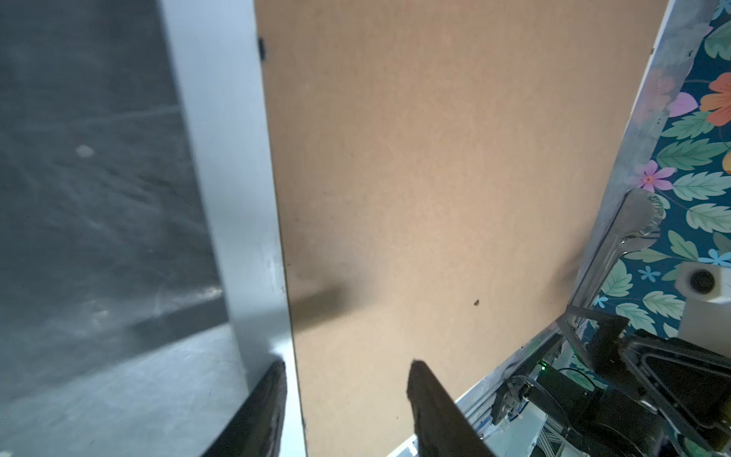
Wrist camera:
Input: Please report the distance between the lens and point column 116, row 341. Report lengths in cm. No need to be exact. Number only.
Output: 9
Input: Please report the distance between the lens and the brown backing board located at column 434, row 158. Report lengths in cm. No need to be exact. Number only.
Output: 11
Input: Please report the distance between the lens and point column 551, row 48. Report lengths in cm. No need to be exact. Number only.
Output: 14
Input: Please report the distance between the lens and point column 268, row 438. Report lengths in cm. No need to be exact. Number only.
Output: 6
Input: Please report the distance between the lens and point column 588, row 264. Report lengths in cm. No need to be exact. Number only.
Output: 43
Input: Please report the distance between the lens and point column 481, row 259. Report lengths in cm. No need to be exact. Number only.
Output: 17
